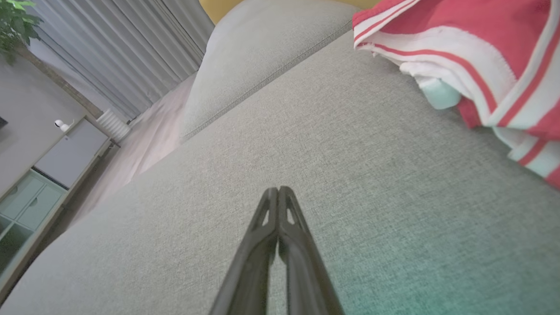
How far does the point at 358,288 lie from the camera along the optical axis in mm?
115

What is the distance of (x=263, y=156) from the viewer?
225 millimetres

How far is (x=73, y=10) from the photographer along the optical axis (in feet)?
9.369

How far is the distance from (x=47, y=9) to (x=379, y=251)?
14.238ft

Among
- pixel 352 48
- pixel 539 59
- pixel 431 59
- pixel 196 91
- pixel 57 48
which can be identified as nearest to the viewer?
pixel 539 59

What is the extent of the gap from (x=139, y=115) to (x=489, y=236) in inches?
169.30

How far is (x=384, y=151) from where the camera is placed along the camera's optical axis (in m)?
0.159

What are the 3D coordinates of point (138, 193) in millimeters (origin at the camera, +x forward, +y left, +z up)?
(339, 207, -52)

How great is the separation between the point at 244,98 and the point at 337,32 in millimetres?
243

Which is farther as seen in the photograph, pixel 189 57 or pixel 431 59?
pixel 189 57

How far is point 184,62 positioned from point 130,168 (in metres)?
2.028

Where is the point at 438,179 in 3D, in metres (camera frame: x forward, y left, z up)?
(0.130, -0.087, -0.012)

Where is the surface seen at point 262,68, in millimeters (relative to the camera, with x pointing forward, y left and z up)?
(560, 41, 204)

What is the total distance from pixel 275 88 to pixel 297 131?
0.468ft

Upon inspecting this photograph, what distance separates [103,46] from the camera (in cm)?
312.8

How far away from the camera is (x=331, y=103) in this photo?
230mm

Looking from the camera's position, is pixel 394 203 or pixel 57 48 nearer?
pixel 394 203

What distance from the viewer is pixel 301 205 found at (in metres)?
0.163

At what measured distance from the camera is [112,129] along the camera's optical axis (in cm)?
290.8

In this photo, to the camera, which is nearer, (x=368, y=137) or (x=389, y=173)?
(x=389, y=173)

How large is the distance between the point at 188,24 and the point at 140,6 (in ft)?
1.887

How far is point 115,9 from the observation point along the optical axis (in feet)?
9.612

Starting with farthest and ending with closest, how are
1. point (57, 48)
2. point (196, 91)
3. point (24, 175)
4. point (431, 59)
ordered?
point (57, 48)
point (24, 175)
point (196, 91)
point (431, 59)
